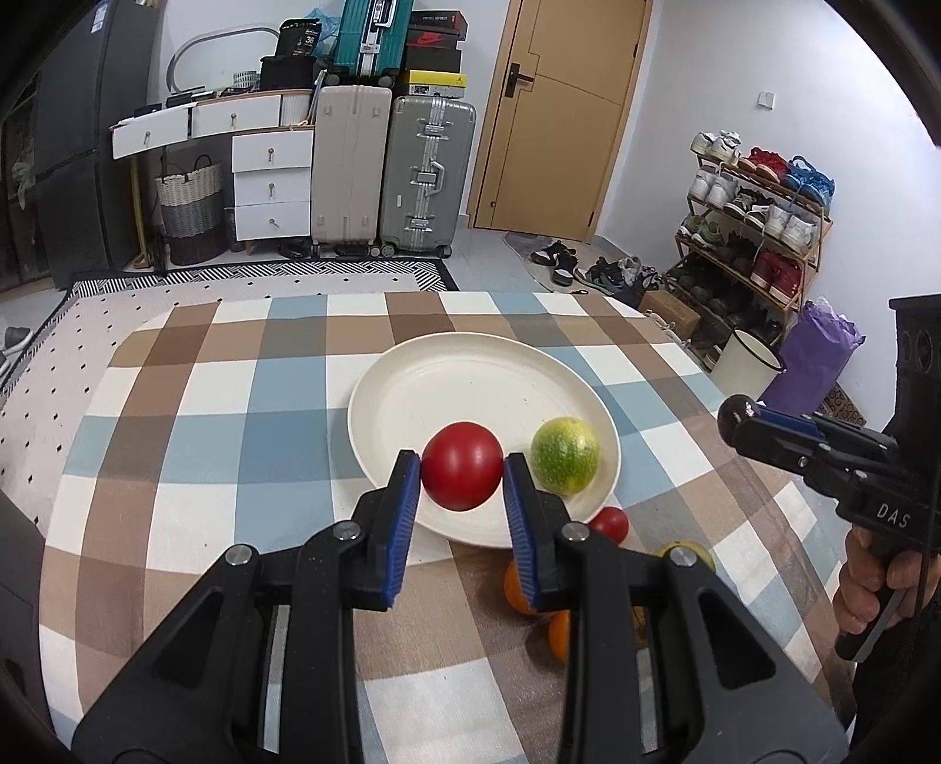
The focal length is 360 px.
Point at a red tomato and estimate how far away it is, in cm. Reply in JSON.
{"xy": [462, 462], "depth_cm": 11.7}
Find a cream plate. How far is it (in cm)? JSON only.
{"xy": [429, 383], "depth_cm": 29.9}
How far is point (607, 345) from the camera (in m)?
0.412
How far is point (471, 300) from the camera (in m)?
0.434
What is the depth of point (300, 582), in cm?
6.1
